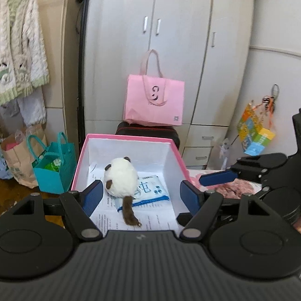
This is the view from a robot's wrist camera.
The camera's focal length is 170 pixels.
Query: I'm trying to tell which is farther from the camera, the blue-and-white packet at (x=152, y=191) or the point at (x=176, y=87).
Result: point at (x=176, y=87)
Query: I'd like to know the distance between the blue-and-white packet at (x=152, y=191) and the pink-rimmed white cardboard box at (x=128, y=139). I need it in cm.
Result: 13
Query: Estimate the distance between the camera and the pink-rimmed white cardboard box at (x=128, y=139). I need it in cm.
Result: 40
Query: camera to the point at (x=96, y=148) distance pls
I need it in cm.
Result: 40
Query: Which has the larger distance to the camera, the point at (x=67, y=15) or the point at (x=215, y=118)?
Result: point at (x=215, y=118)
Query: Is the point at (x=284, y=91) nearer to the point the photo was taken from than the point at (x=21, y=169)? Answer yes or no.
Result: yes
Query: I want to know how far the point at (x=172, y=75) is from the camera. I need it in cm.
Result: 95
